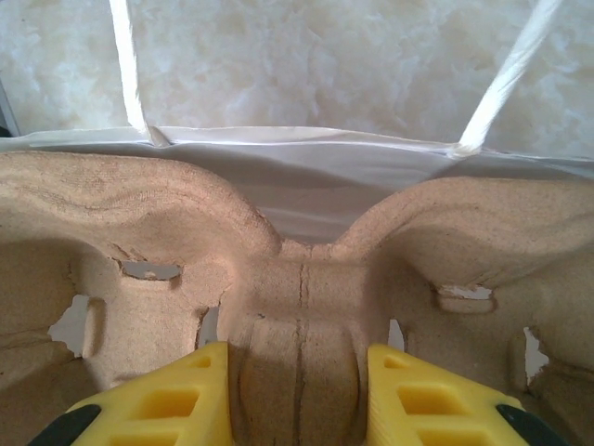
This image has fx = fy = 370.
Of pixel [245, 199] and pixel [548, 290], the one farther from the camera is pixel [548, 290].
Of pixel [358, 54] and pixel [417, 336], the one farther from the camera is pixel [358, 54].
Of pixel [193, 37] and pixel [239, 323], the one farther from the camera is pixel [193, 37].
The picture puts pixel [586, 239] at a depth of 86 millimetres.
